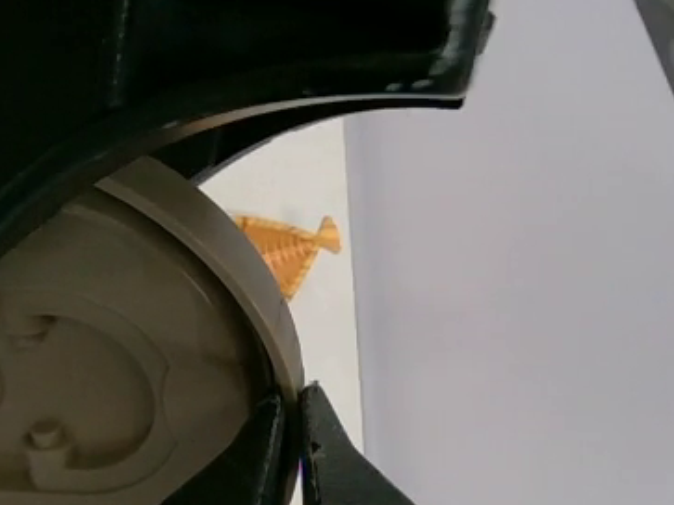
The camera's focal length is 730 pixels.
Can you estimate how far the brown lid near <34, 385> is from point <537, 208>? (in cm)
Estimated: 54.5 cm.

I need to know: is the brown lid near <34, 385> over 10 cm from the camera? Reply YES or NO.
YES.

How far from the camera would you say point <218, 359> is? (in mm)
The depth is 141 mm.

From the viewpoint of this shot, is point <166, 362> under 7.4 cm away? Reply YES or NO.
NO.

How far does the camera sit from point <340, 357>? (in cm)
Around 67.4 cm.

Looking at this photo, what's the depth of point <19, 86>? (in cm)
I'd estimate 8.4 cm.

